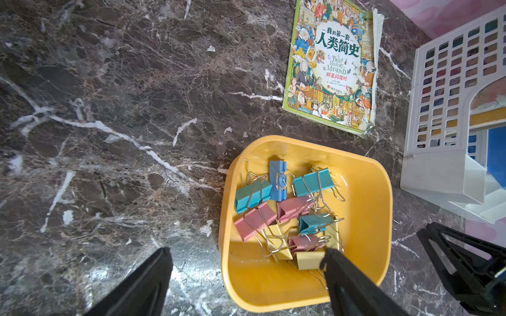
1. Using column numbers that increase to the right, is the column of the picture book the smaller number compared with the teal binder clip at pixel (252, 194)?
no
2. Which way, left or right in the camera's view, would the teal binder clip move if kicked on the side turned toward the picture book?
left
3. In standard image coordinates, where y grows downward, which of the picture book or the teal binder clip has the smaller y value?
the picture book
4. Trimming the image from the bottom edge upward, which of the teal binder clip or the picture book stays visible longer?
the picture book
